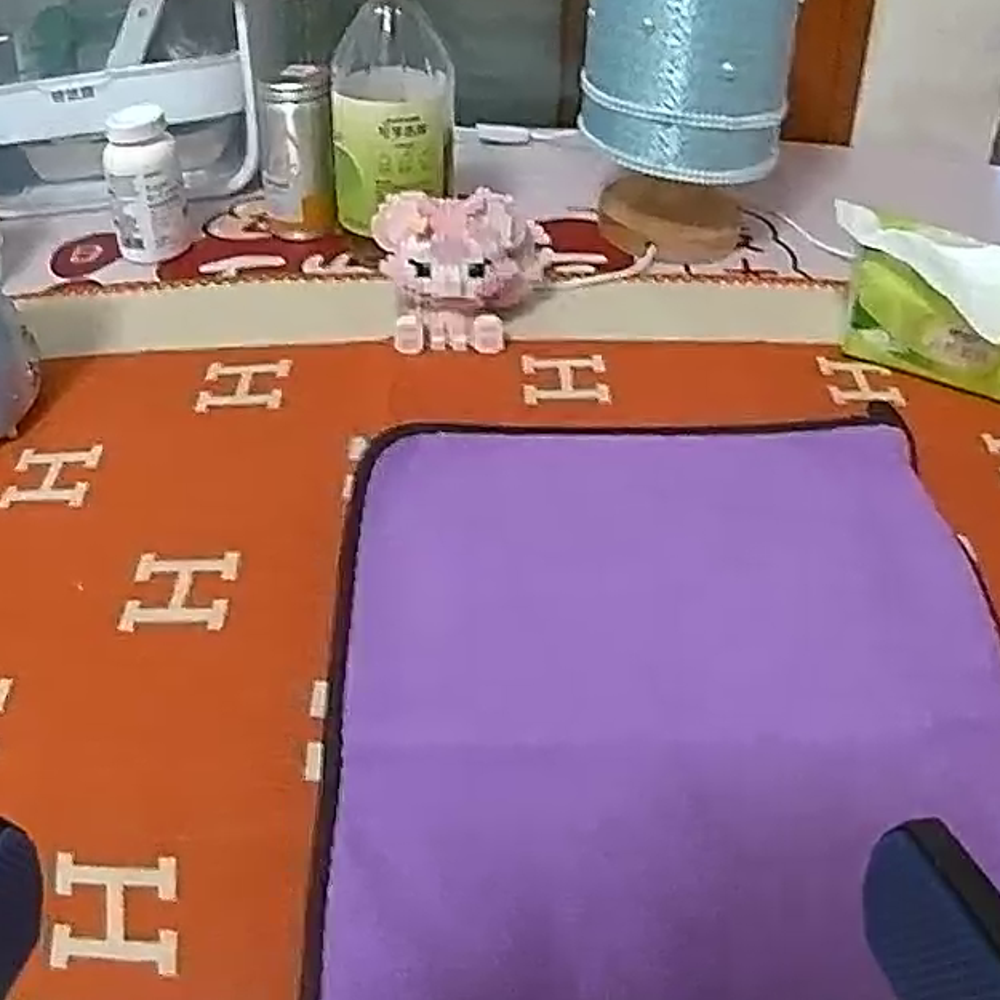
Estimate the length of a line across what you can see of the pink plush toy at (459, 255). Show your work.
Actual size ≈ 8.7 cm
Edge pixels: (457, 196), (463, 350)
Apparent size = √((463 - 457)² + (350 - 196)²) = 154 px
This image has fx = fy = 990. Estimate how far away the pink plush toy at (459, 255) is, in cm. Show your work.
Distance = focal length · actual size / apparent size = 990 · 8.7 / 154 = 55.9 cm
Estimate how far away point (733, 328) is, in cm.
56.7
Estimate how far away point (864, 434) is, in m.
0.48
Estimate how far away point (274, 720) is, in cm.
37.6
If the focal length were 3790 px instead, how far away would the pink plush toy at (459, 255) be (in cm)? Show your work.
Distance = focal length · actual size / apparent size = 3790 · 8.7 / 154 = 214.1 cm
